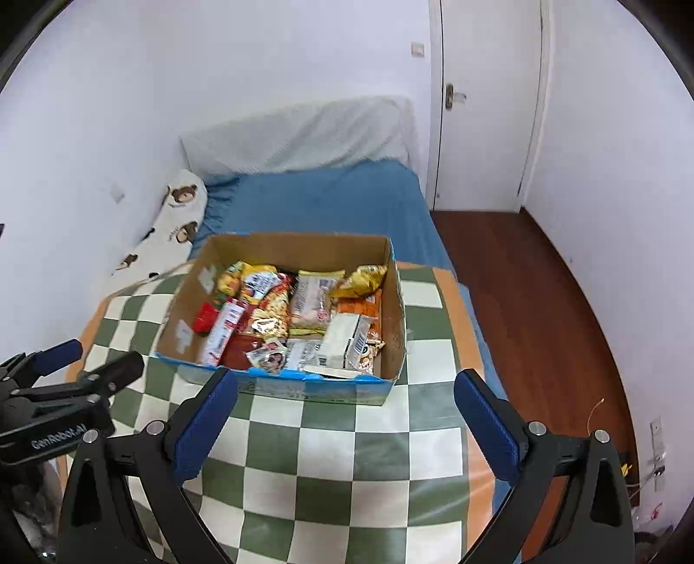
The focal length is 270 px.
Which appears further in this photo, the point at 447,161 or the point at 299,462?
the point at 447,161

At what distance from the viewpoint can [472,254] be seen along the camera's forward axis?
1.922 meters

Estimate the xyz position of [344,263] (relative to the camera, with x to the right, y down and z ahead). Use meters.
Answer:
(-0.002, -0.063, 0.530)

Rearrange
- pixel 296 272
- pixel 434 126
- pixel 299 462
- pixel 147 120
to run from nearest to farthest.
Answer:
pixel 299 462 → pixel 296 272 → pixel 147 120 → pixel 434 126

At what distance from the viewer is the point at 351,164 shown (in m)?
1.703

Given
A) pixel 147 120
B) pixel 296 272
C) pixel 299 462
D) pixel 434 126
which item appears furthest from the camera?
pixel 434 126

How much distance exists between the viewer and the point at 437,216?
2.231m

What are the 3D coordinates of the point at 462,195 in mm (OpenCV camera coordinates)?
(1095, -931, 2212)

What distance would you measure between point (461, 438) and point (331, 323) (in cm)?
28.4

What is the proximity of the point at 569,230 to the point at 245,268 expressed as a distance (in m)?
2.337

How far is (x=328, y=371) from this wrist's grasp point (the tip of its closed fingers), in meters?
0.261

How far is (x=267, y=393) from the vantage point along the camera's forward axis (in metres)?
0.394

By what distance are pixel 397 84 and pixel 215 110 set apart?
1.273m

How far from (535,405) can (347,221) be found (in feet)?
4.856

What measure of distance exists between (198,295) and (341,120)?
61.89 inches

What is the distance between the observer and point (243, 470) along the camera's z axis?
13.44 inches

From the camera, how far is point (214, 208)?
1.462 meters

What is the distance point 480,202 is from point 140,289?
2.674 m

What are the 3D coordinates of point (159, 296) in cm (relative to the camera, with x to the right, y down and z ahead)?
(-45.5, 0.3, 53.9)

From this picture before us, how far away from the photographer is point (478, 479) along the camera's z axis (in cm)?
30.0

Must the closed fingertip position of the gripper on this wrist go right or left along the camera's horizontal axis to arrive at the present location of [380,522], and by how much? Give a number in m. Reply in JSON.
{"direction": "right", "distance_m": 0.050}

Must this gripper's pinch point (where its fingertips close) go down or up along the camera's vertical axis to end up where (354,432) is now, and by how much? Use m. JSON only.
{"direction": "down", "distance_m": 0.176}

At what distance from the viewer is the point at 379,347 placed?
0.422 metres

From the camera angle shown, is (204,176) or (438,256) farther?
(204,176)

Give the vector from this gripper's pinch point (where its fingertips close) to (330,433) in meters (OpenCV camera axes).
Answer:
(-0.024, 0.180, 0.247)

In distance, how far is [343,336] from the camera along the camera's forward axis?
0.402m

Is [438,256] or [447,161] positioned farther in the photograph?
[447,161]
